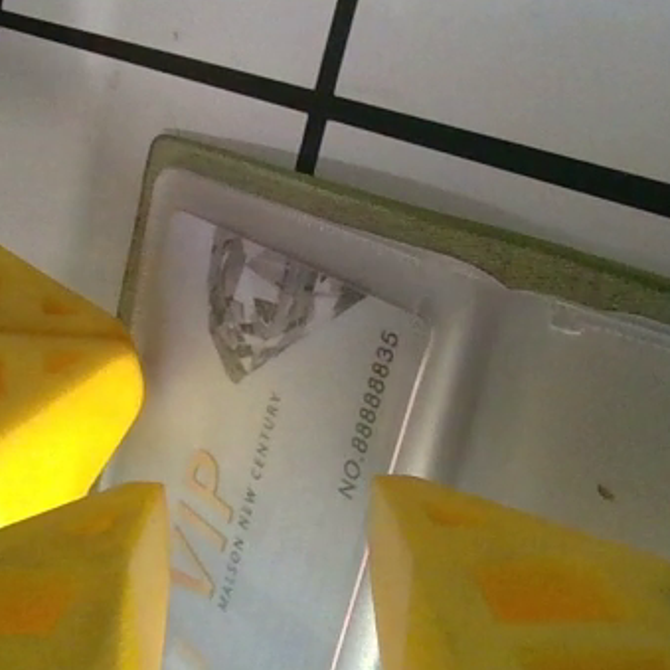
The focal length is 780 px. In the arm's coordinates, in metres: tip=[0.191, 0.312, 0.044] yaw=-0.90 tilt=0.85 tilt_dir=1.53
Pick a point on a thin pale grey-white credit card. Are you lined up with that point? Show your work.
Thin pale grey-white credit card: pixel (281, 370)
Spot straight below the gripper: (369, 479)
Gap right in the image ~ -0.014 m
Gap up in the image ~ 0.014 m
Image right, in the arm's axes = (cos(yaw), sin(yaw)) = (cos(-0.90), sin(-0.90)) = (0.622, -0.783)
Image up, in the arm's axes = (-sin(yaw), cos(yaw)) = (0.783, 0.622)
Move = gap right * image right + gap up * image up = -0.014 * (0.622, -0.783) + 0.014 * (0.783, 0.622) = (0.002, 0.020) m
New position = tip + move = (0.191, 0.312) + (0.002, 0.020) = (0.193, 0.332) m
Length of the move = sqrt(0.002**2 + 0.020**2) = 0.02010 m
Lined up (within 0.02 m)? 0.02010 >= 0.02, so no
